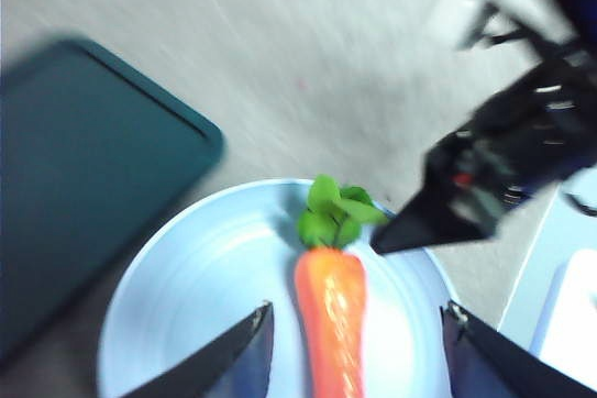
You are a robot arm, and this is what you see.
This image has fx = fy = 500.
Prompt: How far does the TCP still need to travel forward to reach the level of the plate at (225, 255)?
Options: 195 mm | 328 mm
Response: 195 mm

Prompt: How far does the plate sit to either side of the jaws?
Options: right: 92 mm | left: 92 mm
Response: left: 92 mm

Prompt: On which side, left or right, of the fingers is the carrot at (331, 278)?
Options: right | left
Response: left

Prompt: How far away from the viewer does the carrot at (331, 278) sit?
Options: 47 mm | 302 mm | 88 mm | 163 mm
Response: 302 mm

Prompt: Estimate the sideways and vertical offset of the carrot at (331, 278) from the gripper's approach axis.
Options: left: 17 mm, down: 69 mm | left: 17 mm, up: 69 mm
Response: left: 17 mm, down: 69 mm

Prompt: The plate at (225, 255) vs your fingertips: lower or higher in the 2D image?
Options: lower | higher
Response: higher

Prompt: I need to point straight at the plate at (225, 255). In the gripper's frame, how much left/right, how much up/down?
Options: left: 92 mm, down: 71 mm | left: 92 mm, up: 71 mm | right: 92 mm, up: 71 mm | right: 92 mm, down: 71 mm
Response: left: 92 mm, down: 71 mm

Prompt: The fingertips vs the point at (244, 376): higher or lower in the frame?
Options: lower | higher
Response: higher

